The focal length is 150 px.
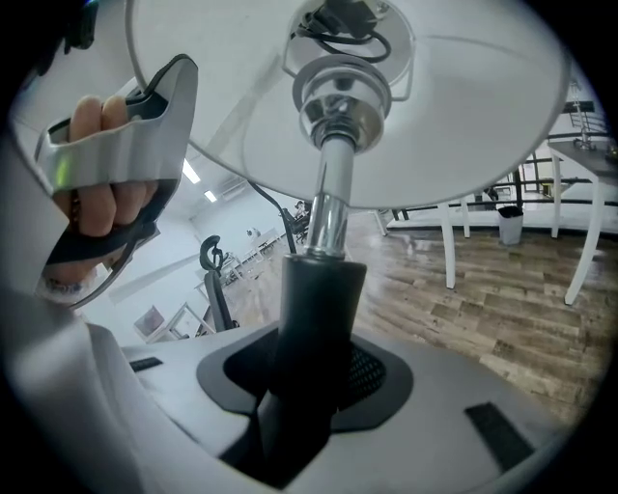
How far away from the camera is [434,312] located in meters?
0.788

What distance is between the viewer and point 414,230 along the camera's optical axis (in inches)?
69.62

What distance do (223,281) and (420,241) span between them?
5736 mm

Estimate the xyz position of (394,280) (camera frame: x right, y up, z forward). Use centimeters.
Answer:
(81.8, -33.1, 127.5)

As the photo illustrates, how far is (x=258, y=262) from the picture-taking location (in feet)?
16.147

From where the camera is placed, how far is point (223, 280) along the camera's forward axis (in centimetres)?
483.2

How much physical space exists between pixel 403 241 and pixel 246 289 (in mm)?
3233

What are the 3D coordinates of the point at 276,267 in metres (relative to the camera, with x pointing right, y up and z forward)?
(-0.806, -0.531, 3.501)

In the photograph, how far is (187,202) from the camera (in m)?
4.399

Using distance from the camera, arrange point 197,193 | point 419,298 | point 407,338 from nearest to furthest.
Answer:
point 407,338 → point 419,298 → point 197,193

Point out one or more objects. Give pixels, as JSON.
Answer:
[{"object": "white shade", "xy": [464, 105]}]

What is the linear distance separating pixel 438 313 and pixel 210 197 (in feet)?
19.732

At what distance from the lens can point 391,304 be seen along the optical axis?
1.067m

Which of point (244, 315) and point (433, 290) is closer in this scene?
point (433, 290)

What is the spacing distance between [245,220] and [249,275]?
9.192 feet

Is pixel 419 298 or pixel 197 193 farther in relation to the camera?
pixel 197 193

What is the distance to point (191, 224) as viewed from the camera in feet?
17.975

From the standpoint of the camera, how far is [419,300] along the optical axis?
93.7 cm
